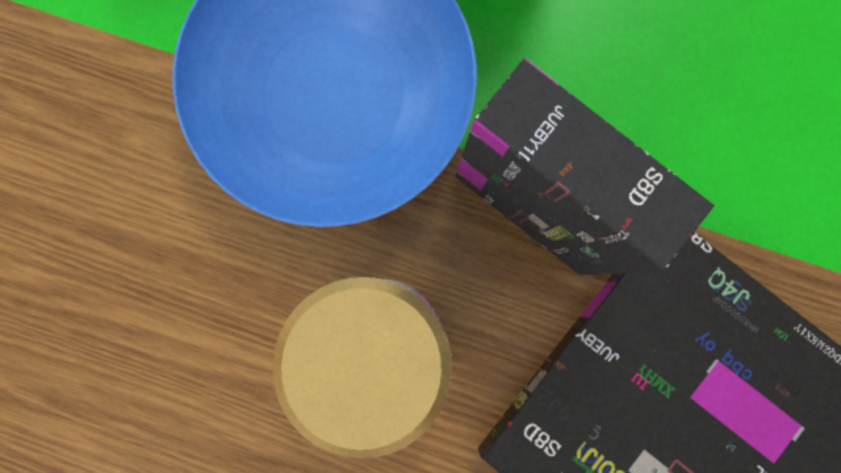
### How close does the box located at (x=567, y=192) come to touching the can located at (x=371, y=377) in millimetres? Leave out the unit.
61

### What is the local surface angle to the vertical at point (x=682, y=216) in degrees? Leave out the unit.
90

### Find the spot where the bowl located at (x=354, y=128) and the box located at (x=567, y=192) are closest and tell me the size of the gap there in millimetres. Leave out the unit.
5

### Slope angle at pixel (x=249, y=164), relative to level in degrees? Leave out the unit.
39

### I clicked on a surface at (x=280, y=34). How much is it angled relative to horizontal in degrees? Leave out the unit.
30

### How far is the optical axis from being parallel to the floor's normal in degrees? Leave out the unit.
4

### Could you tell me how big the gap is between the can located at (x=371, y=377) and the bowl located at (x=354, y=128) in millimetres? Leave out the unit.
27

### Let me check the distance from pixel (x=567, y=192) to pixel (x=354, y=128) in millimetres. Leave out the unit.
162

